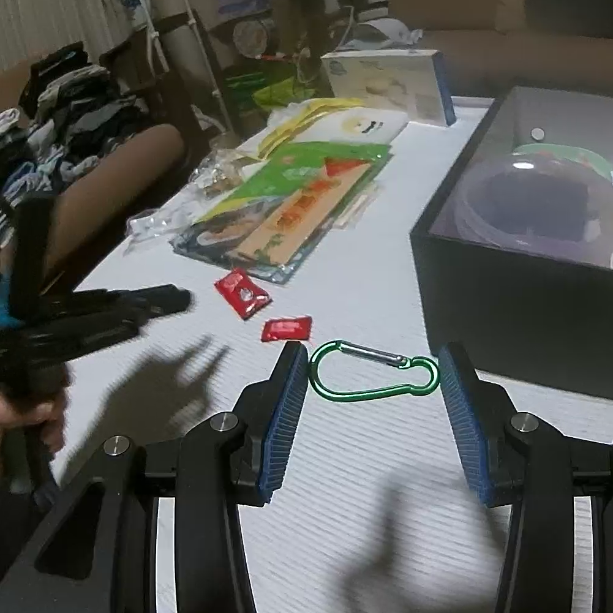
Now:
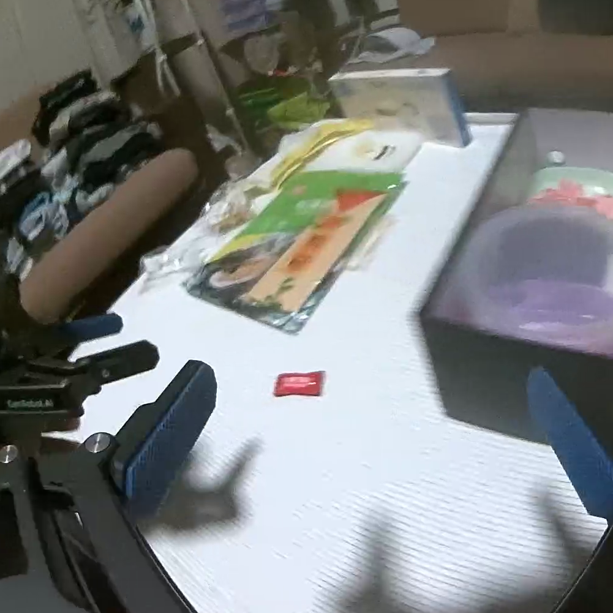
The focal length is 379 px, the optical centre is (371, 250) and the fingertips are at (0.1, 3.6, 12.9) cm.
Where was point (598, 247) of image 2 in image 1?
[580, 193]
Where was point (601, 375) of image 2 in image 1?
[588, 285]
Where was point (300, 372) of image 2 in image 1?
[287, 318]
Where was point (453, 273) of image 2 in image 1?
[445, 203]
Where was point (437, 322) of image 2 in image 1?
[430, 238]
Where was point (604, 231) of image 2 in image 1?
[585, 180]
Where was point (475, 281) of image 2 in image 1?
[465, 210]
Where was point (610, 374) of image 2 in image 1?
[598, 285]
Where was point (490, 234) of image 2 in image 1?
[478, 176]
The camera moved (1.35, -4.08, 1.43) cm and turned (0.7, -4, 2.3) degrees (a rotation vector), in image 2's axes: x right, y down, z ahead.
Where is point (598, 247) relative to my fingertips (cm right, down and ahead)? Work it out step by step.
Match in image 1: (580, 193)
Lens distortion: too large to triangulate
Depth by eye ≈ 21.6 cm
Right of the camera ≈ 14.9 cm
Down from the camera ≈ -0.2 cm
Offset = (right, down, depth) - fingertips = (14.9, -0.2, 21.6) - (0.1, 3.6, 12.9) = (14.8, -3.8, 8.7) cm
Between the fingers? no
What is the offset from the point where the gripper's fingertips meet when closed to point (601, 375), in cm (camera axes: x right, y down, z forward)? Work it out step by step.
Match in image 1: (588, 285)
Lens distortion: too large to triangulate
Depth by eye ≈ 14.0 cm
Right of the camera ≈ 10.3 cm
Down from the camera ≈ 5.6 cm
Offset = (right, down, depth) - fingertips = (10.3, 5.6, 14.0) - (0.1, 3.6, 12.9) = (10.2, 2.0, 1.1) cm
Between the fingers? no
